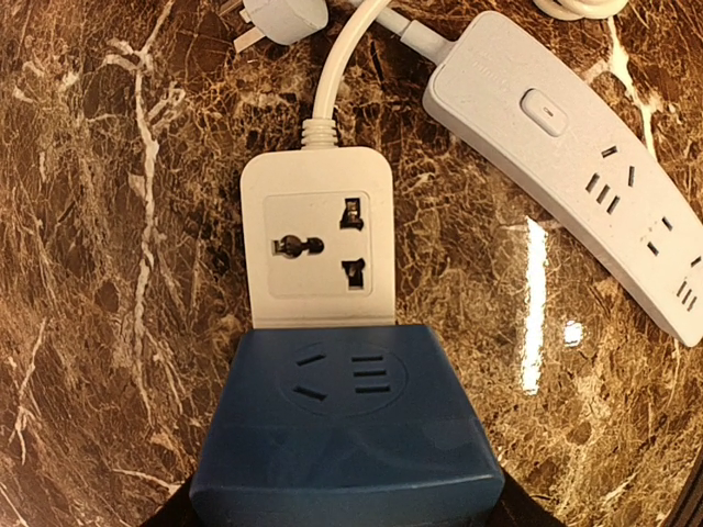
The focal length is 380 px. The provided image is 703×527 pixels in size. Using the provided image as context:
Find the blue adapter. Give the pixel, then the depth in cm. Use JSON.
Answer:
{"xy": [346, 422], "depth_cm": 7.1}

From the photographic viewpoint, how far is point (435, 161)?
0.141 meters

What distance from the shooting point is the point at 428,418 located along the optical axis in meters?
0.071

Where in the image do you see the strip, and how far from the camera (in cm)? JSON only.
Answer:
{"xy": [320, 243], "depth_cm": 10.8}

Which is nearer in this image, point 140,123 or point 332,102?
point 332,102

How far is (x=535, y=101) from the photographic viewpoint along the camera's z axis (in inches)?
4.21

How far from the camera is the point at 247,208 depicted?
0.352 feet

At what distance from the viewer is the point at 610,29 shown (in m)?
0.120

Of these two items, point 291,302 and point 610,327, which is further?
point 610,327

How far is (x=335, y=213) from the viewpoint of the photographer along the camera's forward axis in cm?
10.6

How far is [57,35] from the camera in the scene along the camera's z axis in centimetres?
13.5

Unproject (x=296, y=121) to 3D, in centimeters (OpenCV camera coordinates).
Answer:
(-1.8, -5.7, 14.1)

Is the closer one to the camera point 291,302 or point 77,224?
point 291,302

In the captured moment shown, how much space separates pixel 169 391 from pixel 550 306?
0.616 feet

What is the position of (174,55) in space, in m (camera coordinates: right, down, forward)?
(-0.074, -0.092, 0.137)

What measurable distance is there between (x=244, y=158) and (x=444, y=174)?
0.262 feet

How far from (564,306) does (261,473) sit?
5.80 inches

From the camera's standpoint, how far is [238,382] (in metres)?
0.083

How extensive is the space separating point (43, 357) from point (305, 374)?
198 mm
